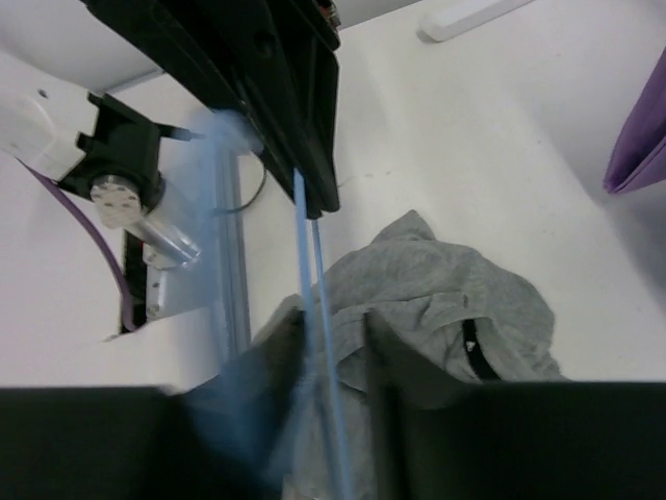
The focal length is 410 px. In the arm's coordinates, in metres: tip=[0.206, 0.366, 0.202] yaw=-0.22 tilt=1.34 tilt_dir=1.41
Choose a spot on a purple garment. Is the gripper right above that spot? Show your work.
Purple garment: pixel (637, 167)
Going straight down, the gripper lands at: (402, 402)
Offset right in the picture ≈ 0.195 m
Offset up in the picture ≈ 0.144 m
Picture right, in the arm's axes = (cos(yaw), sin(yaw)) = (cos(-0.22), sin(-0.22)) = (0.976, -0.218)
Picture up, in the arm's axes = (-sin(yaw), cos(yaw)) = (0.218, 0.976)
Move = offset right × picture right + offset up × picture up = 0.195 × (0.976, -0.218) + 0.144 × (0.218, 0.976) = (0.222, 0.098) m
Goal = tip + move = (0.206, 0.366) + (0.222, 0.098) = (0.428, 0.464) m
Length of the move = √(0.222² + 0.098²) = 0.243 m
Lined up (within 0.02 m)? 0.243 ≥ 0.02, so no
